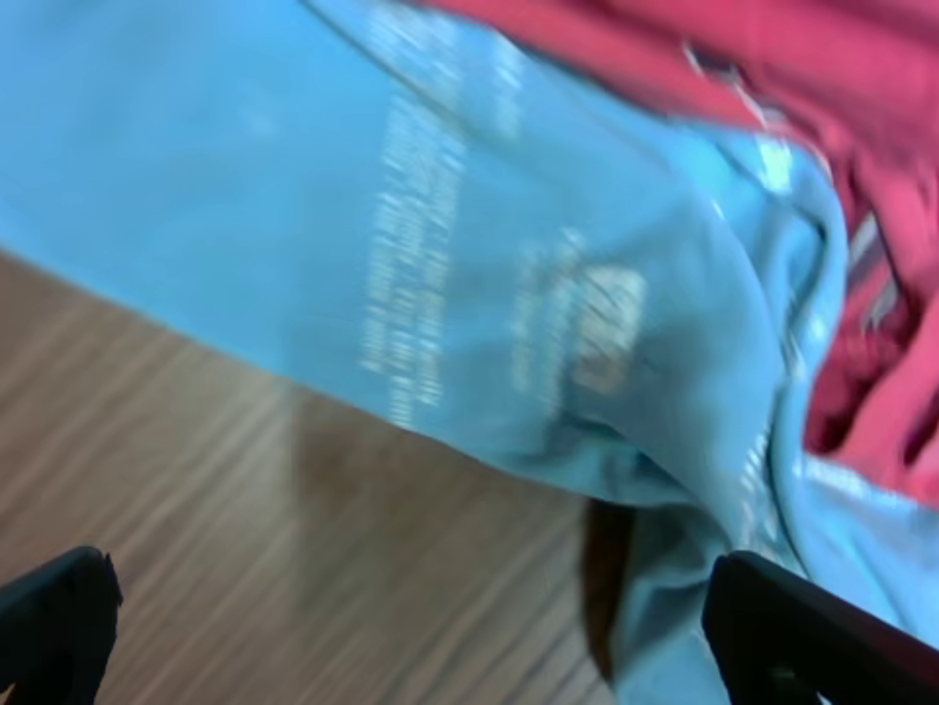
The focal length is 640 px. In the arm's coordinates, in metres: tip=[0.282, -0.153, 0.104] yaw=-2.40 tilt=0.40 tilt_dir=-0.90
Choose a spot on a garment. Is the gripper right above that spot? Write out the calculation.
Garment: at (922, 128)
Going straight down, the gripper lands at: (401, 444)
Gap right in the image ~ 0.170 m
Gap up in the image ~ 0.105 m
Image right, in the arm's axes = (cos(yaw), sin(yaw)) = (cos(-2.40), sin(-2.40)) = (-0.737, -0.675)
Image up, in the arm's axes = (-sin(yaw), cos(yaw)) = (0.675, -0.737)
Move = gap right * image right + gap up * image up = 0.170 * (-0.737, -0.675) + 0.105 * (0.675, -0.737) = (-0.054, -0.192) m
Target = tip + move = (0.282, -0.153) + (-0.054, -0.192) = (0.228, -0.345) m
Length of the move = sqrt((-0.054)**2 + (-0.192)**2) = 0.199 m
Lined up (within 0.02 m)? 0.199 >= 0.02, so no
